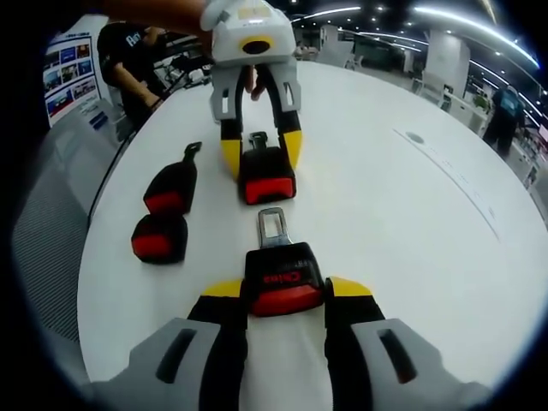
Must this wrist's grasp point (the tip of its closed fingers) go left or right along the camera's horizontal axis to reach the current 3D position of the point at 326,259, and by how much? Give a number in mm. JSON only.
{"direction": "right", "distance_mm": 34}

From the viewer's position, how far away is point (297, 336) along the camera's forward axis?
9.9cm

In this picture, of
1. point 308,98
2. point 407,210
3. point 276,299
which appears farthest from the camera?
point 308,98

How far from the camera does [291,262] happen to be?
11.5cm

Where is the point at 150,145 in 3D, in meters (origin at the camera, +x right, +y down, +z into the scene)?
(-0.291, -0.130, 0.316)

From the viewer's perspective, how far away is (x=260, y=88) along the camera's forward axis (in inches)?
8.11

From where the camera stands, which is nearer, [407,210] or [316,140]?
[407,210]

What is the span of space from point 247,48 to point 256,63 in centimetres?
3.3

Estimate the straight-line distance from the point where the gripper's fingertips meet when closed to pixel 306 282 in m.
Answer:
0.029

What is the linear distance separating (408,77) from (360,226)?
5.544m

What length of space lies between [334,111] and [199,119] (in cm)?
30.9

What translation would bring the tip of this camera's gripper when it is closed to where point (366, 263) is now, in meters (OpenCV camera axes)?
(0.067, -0.012, 0.006)

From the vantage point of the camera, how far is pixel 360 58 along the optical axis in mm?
3532

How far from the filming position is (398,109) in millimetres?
390

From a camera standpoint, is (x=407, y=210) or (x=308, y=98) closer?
(x=407, y=210)

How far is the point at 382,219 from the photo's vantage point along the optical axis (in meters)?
0.158

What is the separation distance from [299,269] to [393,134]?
0.311m

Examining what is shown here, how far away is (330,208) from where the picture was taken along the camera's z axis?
0.172m

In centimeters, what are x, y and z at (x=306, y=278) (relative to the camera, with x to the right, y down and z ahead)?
(1.6, 4.7, 10.4)

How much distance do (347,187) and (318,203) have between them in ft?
0.139

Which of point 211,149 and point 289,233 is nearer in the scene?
point 289,233

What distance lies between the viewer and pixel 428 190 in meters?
0.179

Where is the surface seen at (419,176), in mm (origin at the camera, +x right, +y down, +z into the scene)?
(194, -36, 197)

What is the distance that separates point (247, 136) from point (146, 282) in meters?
0.250

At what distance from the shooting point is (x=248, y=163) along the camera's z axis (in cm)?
18.2

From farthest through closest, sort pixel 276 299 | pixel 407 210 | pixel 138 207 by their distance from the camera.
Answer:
pixel 138 207 → pixel 407 210 → pixel 276 299

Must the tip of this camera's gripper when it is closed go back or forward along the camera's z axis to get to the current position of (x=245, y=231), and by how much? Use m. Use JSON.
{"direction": "forward", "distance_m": 0.035}
